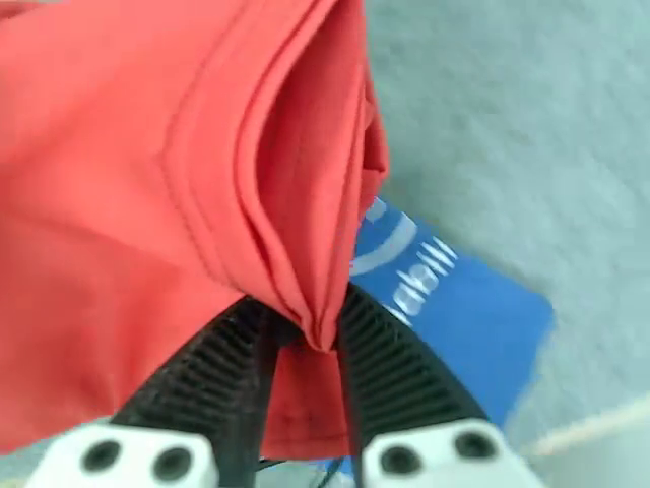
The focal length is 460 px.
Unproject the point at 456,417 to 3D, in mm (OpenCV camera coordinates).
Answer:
(25, 33, 84)

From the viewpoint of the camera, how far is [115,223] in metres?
0.17

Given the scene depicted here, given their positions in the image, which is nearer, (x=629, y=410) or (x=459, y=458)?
(x=459, y=458)

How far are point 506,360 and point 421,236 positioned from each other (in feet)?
0.31

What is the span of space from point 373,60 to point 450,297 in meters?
0.14

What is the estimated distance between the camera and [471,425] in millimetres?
80

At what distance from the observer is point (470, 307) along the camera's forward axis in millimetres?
276

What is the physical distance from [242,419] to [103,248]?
0.369 feet

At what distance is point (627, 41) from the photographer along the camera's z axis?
0.30m

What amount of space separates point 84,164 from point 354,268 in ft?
0.48

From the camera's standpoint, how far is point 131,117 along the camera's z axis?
16.1cm

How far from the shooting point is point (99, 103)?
16.2 cm

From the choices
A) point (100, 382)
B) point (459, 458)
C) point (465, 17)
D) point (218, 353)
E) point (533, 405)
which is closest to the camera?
point (459, 458)

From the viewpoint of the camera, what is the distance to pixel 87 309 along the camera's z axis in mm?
178

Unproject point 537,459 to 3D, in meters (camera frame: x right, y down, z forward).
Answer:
(0.151, 0.153, 0.320)

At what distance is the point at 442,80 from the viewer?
276 millimetres

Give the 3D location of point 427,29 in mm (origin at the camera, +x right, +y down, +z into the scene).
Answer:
(63, -121, 270)

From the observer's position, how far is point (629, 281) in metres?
0.32

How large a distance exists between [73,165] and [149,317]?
0.06 m

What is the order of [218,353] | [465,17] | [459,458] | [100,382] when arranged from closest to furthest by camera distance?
[459,458]
[218,353]
[100,382]
[465,17]

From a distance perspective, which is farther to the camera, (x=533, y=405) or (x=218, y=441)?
(x=533, y=405)

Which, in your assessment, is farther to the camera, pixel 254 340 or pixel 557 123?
pixel 557 123

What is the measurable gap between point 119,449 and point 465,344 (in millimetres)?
236
